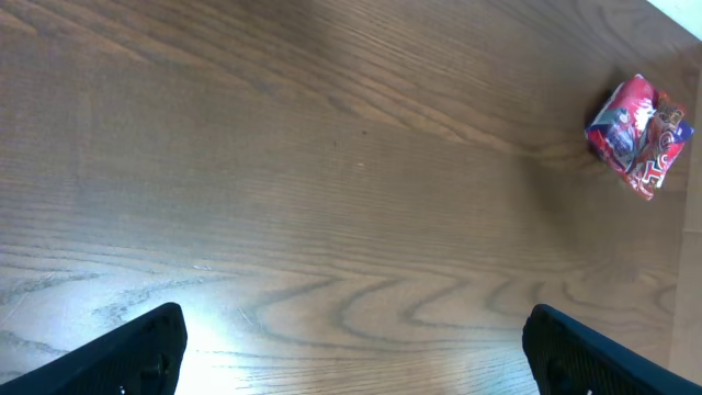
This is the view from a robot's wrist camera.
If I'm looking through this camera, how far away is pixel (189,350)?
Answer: 32.6 centimeters
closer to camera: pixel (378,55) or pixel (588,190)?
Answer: pixel (378,55)
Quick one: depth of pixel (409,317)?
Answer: 43.8 centimeters
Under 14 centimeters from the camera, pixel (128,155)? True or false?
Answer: false
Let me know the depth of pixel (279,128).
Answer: 35.4 centimeters
